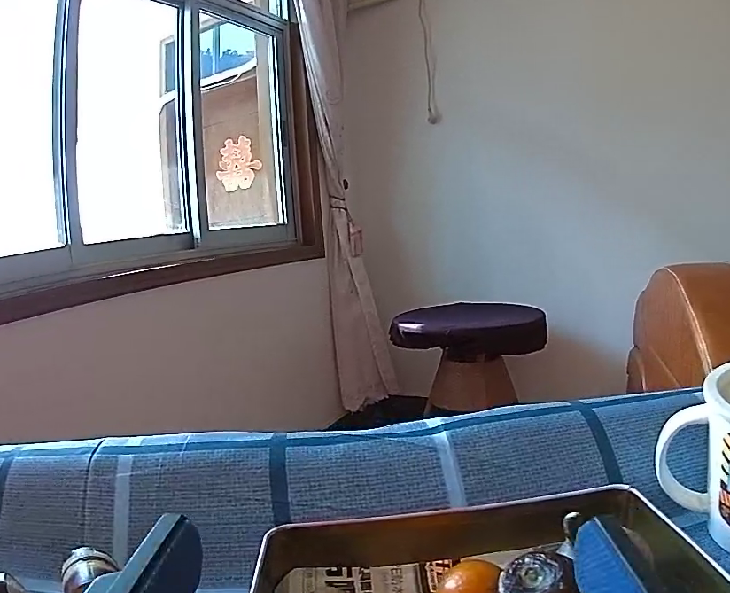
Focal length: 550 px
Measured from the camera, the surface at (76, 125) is 1.33 metres away.
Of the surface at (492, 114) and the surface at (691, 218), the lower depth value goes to the surface at (691, 218).
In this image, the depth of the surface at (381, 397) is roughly 2.52 metres.
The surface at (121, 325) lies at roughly 1.42 metres from the camera.
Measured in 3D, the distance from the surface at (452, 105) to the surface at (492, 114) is 0.19 metres.
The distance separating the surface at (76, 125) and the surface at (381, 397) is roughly 1.77 metres.
